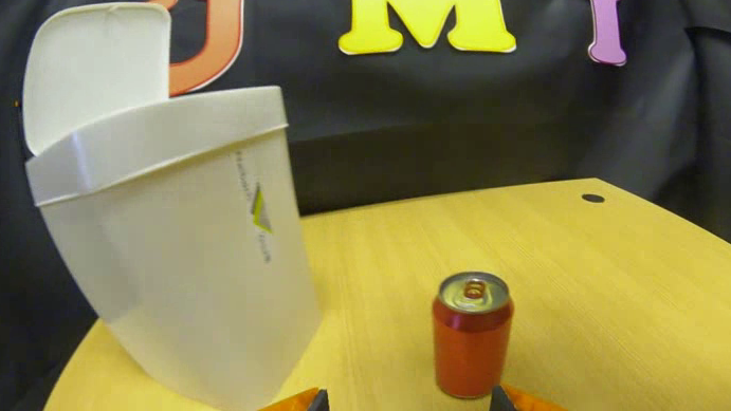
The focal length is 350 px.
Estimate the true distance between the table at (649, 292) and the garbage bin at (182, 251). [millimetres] 502 millimetres.
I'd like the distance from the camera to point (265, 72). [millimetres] 527 millimetres.
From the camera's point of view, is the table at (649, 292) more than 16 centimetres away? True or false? True.
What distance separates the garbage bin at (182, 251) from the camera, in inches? 7.8 inches.
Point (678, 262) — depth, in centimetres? 34.6 centimetres.
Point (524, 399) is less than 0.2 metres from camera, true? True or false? True.
